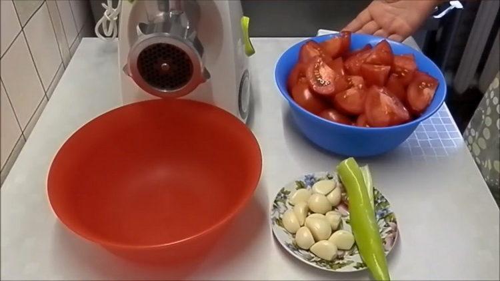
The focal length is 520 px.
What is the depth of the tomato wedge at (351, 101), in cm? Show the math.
Edges: (333, 101), (364, 101)
Real size ≈ 3.8 cm
Apparent size = 364 - 333 = 31 px
Depth = focal length * real size / apparent size = 520 * 3.8 / 31 = 63.7 cm
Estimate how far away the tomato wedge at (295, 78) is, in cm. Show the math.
Edges: (304, 64), (287, 89)
Real size ≈ 3.9 cm
Apparent size = sqrt((304 - 287)^2 + (89 - 64)^2) = 30 px
Depth = focal length * real size / apparent size = 520 * 3.9 / 30 = 67.6 cm
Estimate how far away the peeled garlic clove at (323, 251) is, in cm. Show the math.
Edges: (309, 250), (337, 250)
Real size ≈ 2.9 cm
Apparent size = 337 - 309 = 28 px
Depth = focal length * real size / apparent size = 520 * 2.9 / 28 = 53.9 cm
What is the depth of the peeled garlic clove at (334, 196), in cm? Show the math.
Edges: (329, 201), (341, 190)
Real size ≈ 1.9 cm
Apparent size = sqrt((341 - 329)^2 + (201 - 190)^2) = 16 px
Depth = focal length * real size / apparent size = 520 * 1.9 / 16 = 61.8 cm
